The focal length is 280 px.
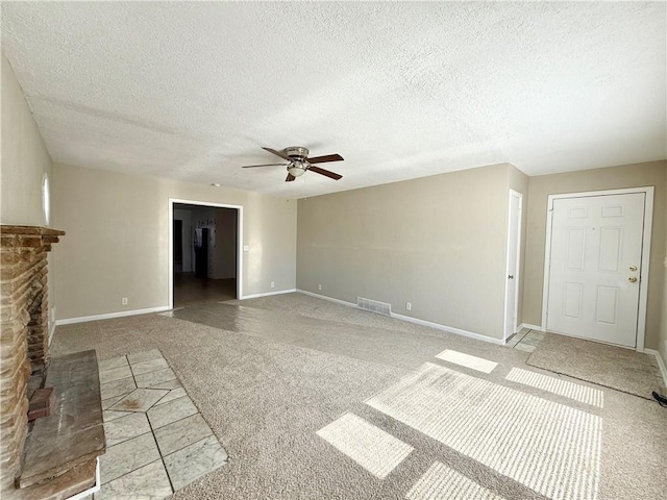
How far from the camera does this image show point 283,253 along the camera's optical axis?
7.03 metres

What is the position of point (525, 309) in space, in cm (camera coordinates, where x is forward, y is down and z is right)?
(444, 96, 309)

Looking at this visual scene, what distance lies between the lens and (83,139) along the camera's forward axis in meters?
3.07

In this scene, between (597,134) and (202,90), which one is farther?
(597,134)

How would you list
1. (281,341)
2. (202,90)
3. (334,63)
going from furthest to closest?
(281,341) > (202,90) > (334,63)

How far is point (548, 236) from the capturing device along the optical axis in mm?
4176

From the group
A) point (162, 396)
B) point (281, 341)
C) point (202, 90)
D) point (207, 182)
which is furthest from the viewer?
point (207, 182)

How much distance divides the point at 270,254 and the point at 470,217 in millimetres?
4507

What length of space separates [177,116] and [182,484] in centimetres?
269

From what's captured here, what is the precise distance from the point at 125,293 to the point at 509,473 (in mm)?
5607

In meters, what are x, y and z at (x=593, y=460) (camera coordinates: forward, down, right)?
(1.77, 1.35, 1.66)

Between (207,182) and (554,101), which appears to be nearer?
(554,101)

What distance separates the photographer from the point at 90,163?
160 inches

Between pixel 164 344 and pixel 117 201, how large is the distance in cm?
274

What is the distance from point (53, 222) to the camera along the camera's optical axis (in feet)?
13.2

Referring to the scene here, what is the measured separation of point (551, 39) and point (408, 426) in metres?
2.57

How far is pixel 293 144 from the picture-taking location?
3.02m

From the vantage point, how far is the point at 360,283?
5656 mm

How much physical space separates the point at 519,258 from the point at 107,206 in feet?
21.7

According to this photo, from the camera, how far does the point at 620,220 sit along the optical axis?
365 centimetres

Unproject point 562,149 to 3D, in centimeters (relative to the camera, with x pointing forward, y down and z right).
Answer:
(308, -112, 254)

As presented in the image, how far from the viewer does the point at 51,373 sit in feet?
6.82

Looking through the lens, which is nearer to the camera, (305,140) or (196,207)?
(305,140)
